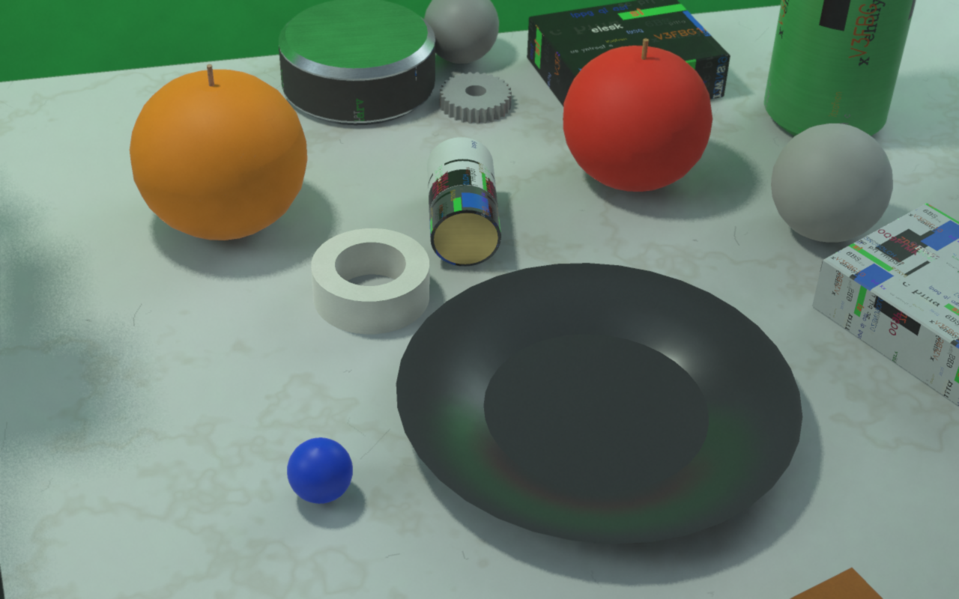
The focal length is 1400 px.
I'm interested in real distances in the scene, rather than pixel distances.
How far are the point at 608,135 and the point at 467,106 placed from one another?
0.362 feet

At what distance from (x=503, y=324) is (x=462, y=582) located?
0.136 metres

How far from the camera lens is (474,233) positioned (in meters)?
0.650

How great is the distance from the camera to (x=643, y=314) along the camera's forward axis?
0.623 meters

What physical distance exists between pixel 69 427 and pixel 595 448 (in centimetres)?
21.5

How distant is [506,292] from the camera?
2.054ft

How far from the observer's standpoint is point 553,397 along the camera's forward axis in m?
0.589

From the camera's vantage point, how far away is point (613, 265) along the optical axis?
64.0cm

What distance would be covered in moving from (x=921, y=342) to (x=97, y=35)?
27.94 inches

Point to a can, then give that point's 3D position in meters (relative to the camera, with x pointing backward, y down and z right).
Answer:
[357,61], at (-0.737, -0.125, -0.064)

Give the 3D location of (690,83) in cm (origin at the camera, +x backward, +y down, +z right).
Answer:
(-67.7, -10.4, 10.2)

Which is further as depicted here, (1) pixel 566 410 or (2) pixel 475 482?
(1) pixel 566 410

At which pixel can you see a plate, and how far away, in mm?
[599, 403], 587 mm

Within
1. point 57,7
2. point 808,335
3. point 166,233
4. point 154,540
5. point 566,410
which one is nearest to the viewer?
point 154,540

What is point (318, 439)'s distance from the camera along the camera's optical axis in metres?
0.539

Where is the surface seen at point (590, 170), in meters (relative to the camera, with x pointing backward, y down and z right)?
(-0.694, -0.064, 0.055)

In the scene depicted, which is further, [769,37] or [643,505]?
[769,37]

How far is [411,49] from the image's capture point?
74.8cm

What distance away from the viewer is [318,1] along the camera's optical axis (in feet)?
3.601
